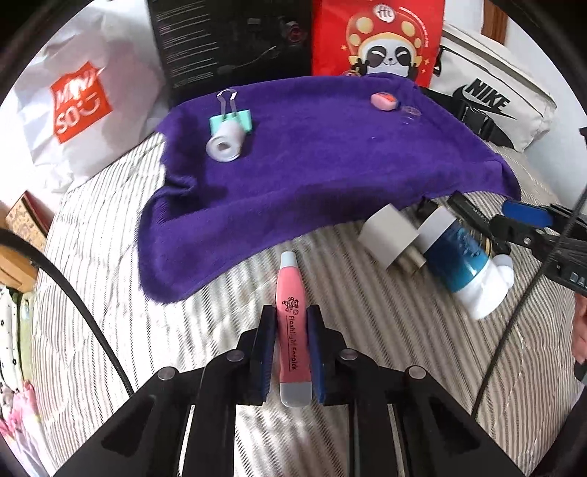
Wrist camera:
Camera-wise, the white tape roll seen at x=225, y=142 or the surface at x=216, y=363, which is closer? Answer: surface at x=216, y=363
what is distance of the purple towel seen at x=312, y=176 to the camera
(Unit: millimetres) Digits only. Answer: 174
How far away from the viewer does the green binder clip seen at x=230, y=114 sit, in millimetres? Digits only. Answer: 195
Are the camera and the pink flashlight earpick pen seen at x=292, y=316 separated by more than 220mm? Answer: No.
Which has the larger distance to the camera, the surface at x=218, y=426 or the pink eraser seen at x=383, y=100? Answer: pink eraser seen at x=383, y=100
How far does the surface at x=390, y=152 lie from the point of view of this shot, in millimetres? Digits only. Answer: 191
